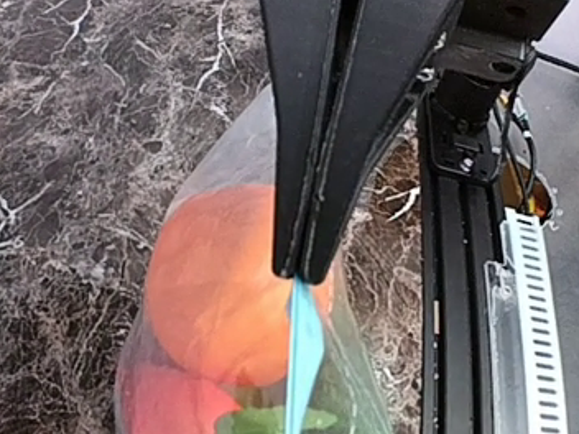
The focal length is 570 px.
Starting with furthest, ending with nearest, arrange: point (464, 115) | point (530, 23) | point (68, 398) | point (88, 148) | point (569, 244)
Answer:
point (464, 115), point (569, 244), point (88, 148), point (68, 398), point (530, 23)

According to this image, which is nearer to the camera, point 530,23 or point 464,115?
point 530,23

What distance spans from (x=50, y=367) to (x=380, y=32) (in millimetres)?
318

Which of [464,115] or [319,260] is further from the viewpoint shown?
[464,115]

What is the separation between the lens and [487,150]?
0.552 meters

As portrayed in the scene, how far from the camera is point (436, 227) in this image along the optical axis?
0.486 metres

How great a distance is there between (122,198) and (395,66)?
0.359m

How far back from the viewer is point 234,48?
0.588m

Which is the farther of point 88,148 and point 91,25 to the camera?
point 91,25

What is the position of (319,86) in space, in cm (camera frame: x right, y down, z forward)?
(0.6, -2.7, 11.5)

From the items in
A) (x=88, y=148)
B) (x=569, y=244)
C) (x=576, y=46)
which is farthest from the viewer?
(x=576, y=46)

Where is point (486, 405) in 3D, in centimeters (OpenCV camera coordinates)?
(14.5, 13.6, 38.1)

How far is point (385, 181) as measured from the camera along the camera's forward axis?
50.4 centimetres

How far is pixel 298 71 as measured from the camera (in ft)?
0.377

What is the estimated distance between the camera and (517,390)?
0.394 metres

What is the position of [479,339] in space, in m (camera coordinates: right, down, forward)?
(0.149, 0.094, 0.416)

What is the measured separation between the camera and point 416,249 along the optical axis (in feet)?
1.517

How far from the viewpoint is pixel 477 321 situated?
427 millimetres

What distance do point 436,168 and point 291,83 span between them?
43.1 centimetres

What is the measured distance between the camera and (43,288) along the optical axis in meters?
0.371

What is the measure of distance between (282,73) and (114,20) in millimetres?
541

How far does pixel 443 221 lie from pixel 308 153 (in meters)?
0.394

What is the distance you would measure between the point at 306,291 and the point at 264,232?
0.078 metres
